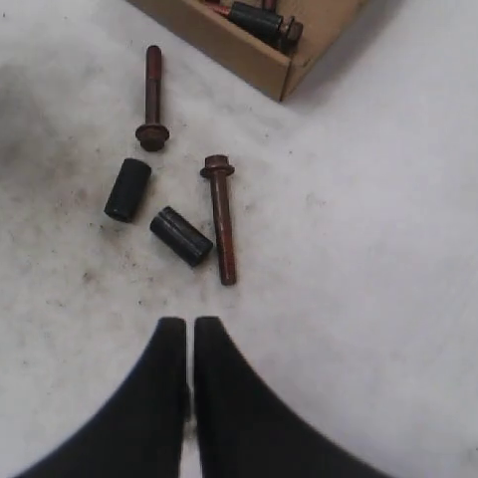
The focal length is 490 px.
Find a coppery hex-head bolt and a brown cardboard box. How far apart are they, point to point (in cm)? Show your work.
Coppery hex-head bolt: at (216, 169), depth: about 28.3 cm
Brown cardboard box: at (274, 72), depth: about 28.6 cm
Offset across the image: about 6.7 cm
Depth offset = 28.6 - 28.3 = 0.3 cm
Straight-line distance = sqrt(offset across the image^2 + depth offset^2) = sqrt(6.7^2 + 0.3^2) = 6.7 cm
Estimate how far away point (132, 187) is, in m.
0.28
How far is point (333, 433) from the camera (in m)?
0.25
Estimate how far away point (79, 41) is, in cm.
32.8
